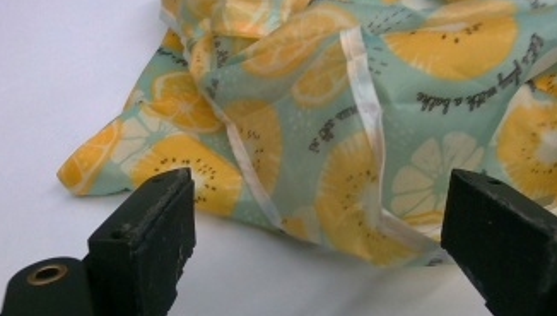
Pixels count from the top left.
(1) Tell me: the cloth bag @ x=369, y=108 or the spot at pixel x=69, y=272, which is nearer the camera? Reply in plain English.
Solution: The spot at pixel x=69, y=272 is closer.
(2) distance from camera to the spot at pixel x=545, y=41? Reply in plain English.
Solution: Roughly 12.9 cm from the viewpoint.
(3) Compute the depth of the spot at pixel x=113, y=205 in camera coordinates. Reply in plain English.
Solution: I'd say 17.0 cm.
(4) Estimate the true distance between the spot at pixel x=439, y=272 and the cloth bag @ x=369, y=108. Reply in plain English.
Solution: They're about 7.9 cm apart.
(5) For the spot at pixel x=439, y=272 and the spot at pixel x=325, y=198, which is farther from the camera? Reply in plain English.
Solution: The farther one is the spot at pixel x=439, y=272.
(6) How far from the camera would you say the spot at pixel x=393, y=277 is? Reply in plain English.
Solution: It's roughly 14.7 cm from the lens.
